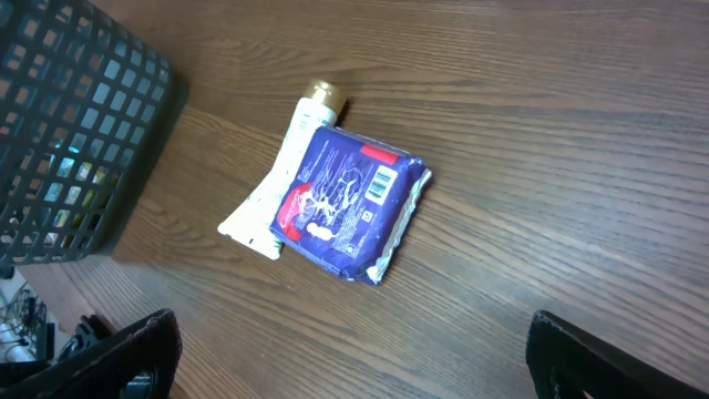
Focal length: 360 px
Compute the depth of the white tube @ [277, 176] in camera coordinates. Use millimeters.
416mm, roughly.
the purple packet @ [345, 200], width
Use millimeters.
123mm or so.
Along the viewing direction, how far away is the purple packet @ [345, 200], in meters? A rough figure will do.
About 0.34m from the camera.
